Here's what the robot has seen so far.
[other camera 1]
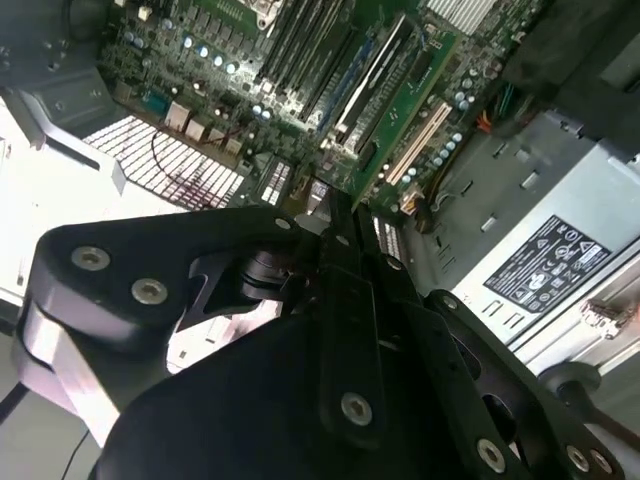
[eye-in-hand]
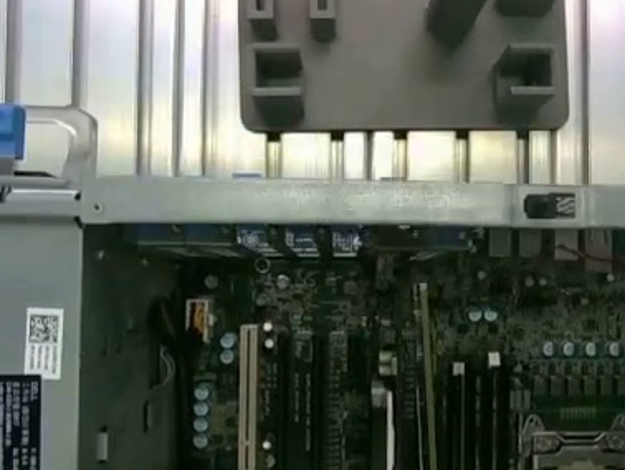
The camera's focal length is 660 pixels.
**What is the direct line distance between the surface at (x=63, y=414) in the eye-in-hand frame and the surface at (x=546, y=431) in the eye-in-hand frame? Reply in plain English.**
Roughly 26.9 cm in a straight line.

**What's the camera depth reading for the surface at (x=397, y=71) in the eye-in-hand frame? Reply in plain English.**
That's 41.3 cm.

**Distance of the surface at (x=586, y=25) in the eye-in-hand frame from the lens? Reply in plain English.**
About 41.8 cm from the camera.

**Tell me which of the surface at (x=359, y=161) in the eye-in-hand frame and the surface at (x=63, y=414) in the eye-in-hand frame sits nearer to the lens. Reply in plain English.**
Looks like the surface at (x=63, y=414) in the eye-in-hand frame.

